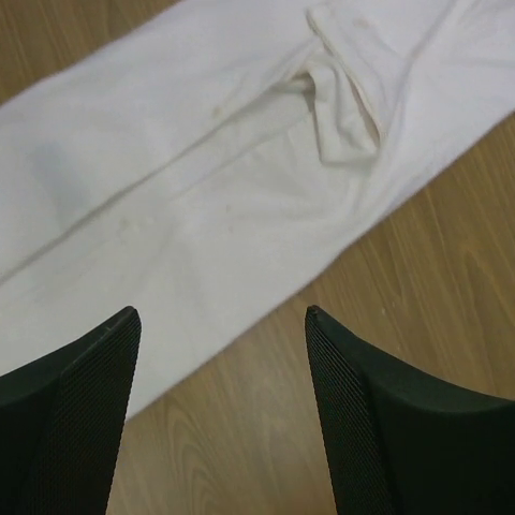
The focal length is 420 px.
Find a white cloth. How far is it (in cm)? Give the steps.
Pixel: (185, 176)
Opposite edges: (126, 37), (293, 292)
Span in pixels = √((293 − 126)² + (292 − 37)²) = 305 px
True span ≈ 24.7 cm
Distance from the camera = focal length × true span / span in pixels = 420 × 24.7 / 305 = 34.0 cm
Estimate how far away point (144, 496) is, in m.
0.32
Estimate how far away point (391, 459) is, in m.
0.07
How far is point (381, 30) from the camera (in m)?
0.36
